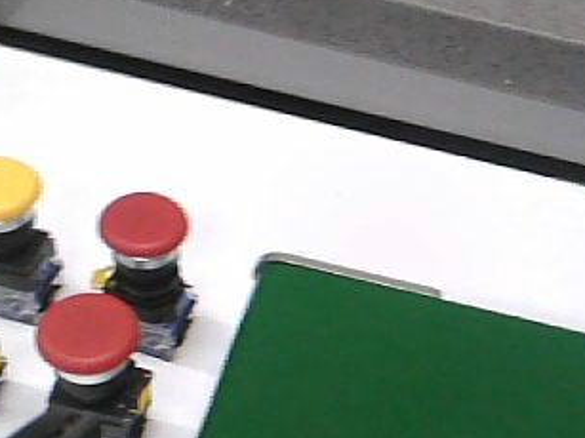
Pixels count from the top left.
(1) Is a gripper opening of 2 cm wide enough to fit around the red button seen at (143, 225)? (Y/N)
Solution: N.
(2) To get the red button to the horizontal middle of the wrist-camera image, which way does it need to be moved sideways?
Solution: Right.
